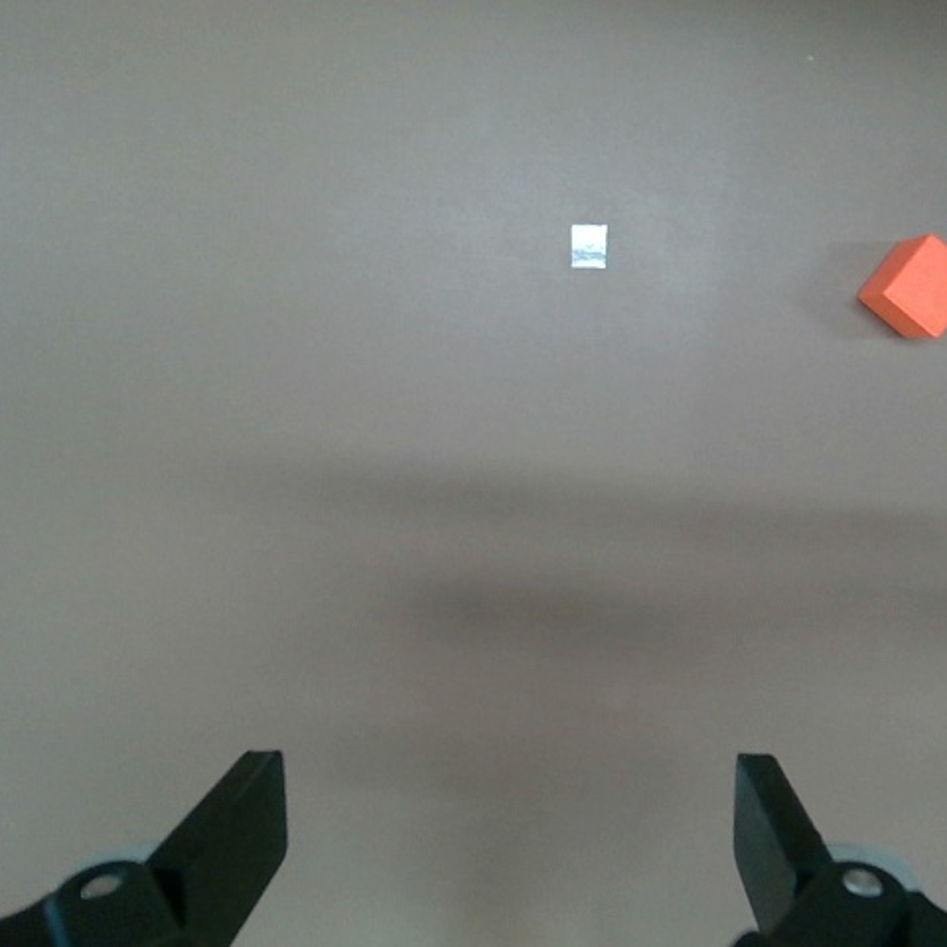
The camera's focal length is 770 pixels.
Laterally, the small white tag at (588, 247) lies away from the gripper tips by 3.0 cm right.
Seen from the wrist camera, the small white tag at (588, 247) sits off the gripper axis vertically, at 19.5 cm up.
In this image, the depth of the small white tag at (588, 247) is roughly 54.2 cm.
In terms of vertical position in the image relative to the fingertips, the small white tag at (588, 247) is further up.
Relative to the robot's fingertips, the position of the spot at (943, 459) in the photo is higher.
